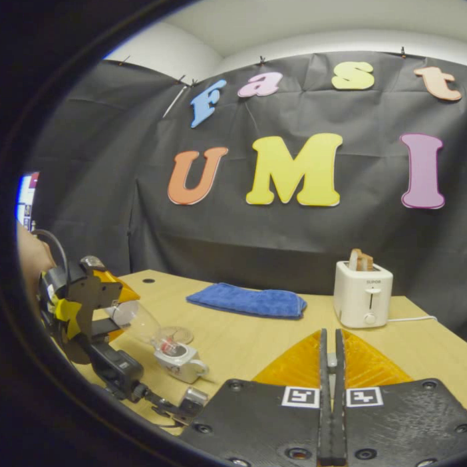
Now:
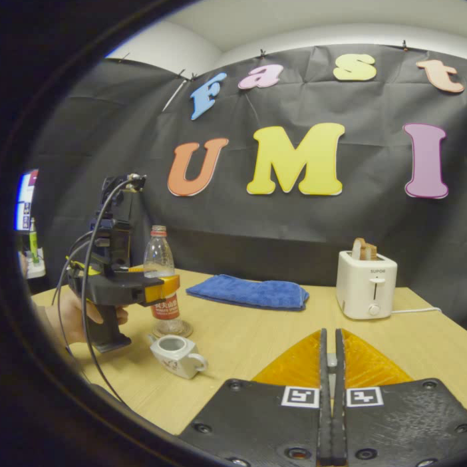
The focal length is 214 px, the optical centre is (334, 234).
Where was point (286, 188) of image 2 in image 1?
[284, 199]
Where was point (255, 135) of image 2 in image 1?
[254, 145]
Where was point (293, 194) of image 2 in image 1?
[291, 205]
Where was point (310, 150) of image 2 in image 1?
[308, 161]
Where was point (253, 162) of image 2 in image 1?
[252, 172]
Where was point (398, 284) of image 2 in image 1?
[394, 293]
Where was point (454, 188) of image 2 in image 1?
[451, 198]
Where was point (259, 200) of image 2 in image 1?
[257, 210]
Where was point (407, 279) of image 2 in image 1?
[403, 288]
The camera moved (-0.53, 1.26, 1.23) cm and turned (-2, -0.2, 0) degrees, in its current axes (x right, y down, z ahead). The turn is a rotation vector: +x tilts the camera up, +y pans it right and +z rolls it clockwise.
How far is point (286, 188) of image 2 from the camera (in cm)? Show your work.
Match in image 1: (284, 199)
Lens distortion: too large to triangulate
Depth by eye ≈ 72.5 cm
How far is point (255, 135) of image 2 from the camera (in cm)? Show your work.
Match in image 1: (254, 145)
Lens distortion: too large to triangulate
Depth by eye ≈ 74.3 cm
